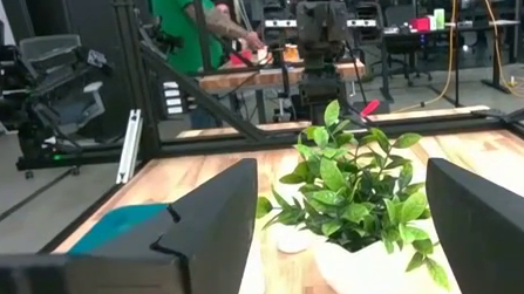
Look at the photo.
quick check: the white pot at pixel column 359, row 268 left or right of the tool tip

Right, I think.

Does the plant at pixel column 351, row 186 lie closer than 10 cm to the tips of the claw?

No.

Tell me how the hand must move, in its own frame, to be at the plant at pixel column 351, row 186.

In the gripper's own frame, the offset from the fingertips to the plant at pixel column 351, row 186 is 1.9 cm right, 10.9 cm down and 17.8 cm forward.

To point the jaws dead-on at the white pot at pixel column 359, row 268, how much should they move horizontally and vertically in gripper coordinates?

The gripper should go 2.7 cm right and 17.5 cm down.

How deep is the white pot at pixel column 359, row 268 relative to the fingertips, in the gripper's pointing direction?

I'd say 15.7 cm.

